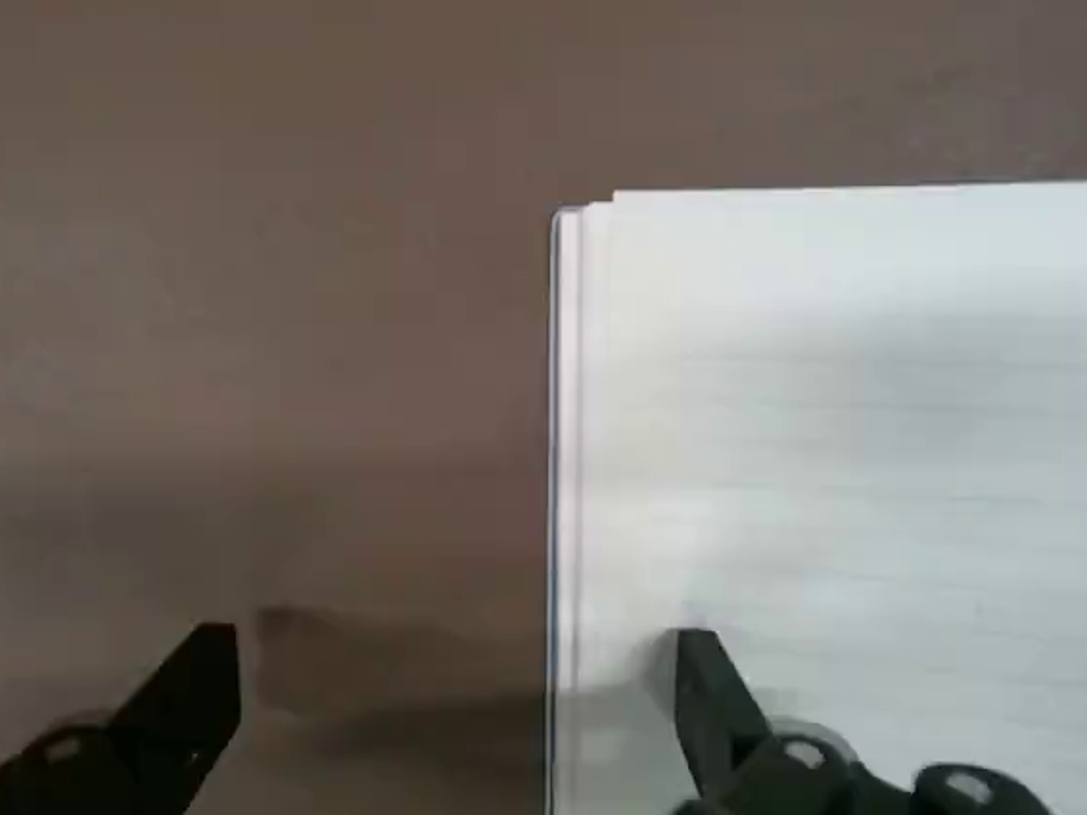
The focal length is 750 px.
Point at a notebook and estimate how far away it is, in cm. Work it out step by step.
Pixel: (831, 399)
Edge pixels: (830, 190), (830, 725)
Size in pixels = 725 - 190 = 535 px
True size ≈ 10.1 cm
Depth = focal length * true size / size in pixels = 750 * 10.1 / 535 = 14.2 cm
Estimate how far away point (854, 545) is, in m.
0.139
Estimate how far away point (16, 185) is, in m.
0.160
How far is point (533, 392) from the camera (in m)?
0.151
